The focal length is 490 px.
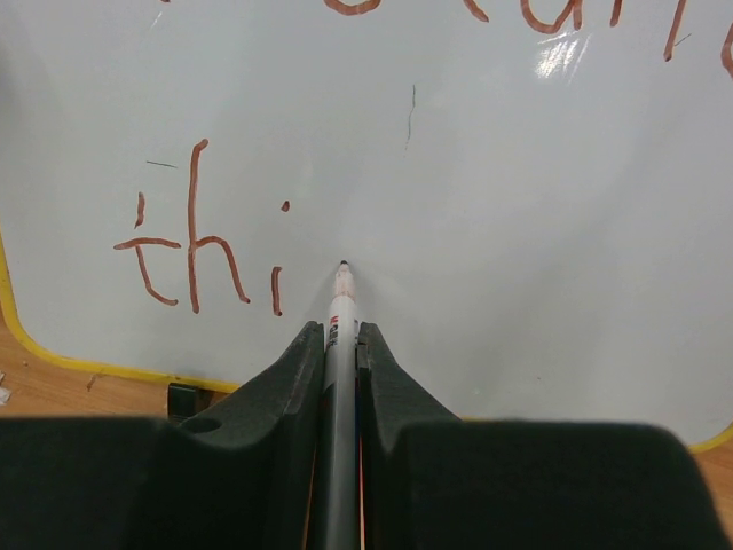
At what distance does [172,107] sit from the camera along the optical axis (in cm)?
16.8

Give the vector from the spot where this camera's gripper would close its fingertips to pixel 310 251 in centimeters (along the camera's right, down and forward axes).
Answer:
(-1.5, -2.8, 4.6)

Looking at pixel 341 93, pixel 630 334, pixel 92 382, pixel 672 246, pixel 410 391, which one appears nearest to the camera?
pixel 410 391

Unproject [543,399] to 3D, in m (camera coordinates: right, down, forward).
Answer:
(0.083, 0.058, 0.231)

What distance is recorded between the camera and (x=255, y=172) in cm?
17.9

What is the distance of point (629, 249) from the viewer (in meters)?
0.192

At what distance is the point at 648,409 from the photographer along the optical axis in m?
0.233

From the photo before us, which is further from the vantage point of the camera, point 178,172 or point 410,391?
point 178,172

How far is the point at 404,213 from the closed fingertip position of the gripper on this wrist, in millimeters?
59

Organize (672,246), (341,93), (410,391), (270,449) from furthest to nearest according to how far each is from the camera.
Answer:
(672,246) > (341,93) > (410,391) > (270,449)

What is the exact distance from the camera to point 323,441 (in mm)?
102

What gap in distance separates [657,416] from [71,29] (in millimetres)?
288

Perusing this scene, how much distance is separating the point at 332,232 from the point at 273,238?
2.4cm

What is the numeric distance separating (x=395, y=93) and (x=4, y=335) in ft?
0.775

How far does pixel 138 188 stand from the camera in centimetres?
18.3

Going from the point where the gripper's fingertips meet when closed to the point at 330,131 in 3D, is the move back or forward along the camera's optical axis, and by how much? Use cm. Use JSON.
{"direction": "forward", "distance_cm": 2.2}

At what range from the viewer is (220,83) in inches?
6.44

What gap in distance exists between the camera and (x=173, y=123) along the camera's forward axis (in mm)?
171

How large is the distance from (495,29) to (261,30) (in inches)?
2.92

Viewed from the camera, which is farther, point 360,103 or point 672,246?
point 672,246

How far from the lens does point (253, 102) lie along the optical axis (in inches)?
6.56

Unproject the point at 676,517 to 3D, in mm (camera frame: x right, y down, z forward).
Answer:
(19, 15, 31)

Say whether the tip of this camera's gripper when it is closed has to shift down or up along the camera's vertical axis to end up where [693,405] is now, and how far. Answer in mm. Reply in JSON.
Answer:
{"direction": "down", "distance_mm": 43}

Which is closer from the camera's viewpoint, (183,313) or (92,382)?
(183,313)

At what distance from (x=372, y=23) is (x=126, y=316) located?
15.5 cm

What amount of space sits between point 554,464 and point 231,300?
0.188 meters

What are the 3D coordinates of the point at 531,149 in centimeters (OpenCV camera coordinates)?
(5.8, -4.4, 17.3)
